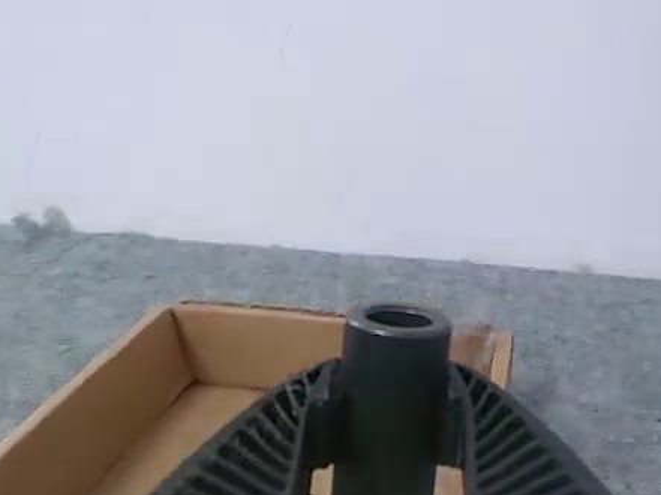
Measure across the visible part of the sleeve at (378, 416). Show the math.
True span: about 2.0 cm
Edges: (336, 416), (448, 416)
Span in pixels = 448 - 336 = 112 px
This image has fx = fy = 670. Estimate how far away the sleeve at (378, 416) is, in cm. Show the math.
Depth = focal length * true span / span in pixels = 670 * 2.0 / 112 = 12.0 cm
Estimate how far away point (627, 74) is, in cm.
40.5
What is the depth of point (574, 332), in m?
0.392
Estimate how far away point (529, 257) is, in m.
0.463
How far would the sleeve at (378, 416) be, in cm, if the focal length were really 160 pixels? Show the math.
Depth = focal length * true span / span in pixels = 160 * 2.0 / 112 = 2.9 cm
